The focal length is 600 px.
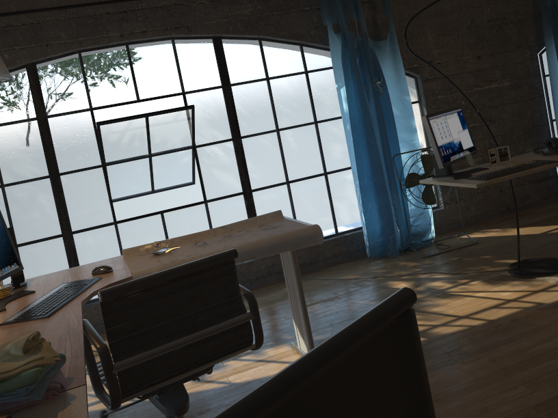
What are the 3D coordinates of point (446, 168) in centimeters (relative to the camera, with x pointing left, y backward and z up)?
(-99, -355, 24)

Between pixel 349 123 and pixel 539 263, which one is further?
pixel 349 123

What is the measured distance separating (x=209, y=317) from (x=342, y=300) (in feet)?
6.76

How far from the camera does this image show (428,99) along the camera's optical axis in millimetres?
5113

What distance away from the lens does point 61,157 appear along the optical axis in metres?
18.4

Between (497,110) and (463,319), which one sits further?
(497,110)

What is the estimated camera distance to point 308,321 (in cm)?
314

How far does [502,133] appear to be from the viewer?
212 inches

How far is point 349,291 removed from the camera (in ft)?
13.8

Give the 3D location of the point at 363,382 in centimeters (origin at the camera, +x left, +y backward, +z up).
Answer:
(-10, -77, -21)

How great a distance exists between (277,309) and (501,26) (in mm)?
3274

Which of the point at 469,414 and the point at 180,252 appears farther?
the point at 180,252

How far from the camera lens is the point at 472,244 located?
474 cm

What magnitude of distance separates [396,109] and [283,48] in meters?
17.6

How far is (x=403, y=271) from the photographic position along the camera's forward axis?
4.42 meters

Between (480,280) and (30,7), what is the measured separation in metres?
3.52

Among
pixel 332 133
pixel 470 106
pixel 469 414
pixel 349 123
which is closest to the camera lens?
pixel 469 414

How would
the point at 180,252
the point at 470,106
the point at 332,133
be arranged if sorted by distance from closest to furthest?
the point at 180,252 → the point at 470,106 → the point at 332,133

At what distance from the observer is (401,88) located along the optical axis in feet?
15.9

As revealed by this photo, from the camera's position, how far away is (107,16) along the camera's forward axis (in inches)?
166

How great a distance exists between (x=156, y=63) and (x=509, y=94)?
14.7m

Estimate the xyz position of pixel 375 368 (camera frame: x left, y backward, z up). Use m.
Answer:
(-0.12, -0.79, -0.20)

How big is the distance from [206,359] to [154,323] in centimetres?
23
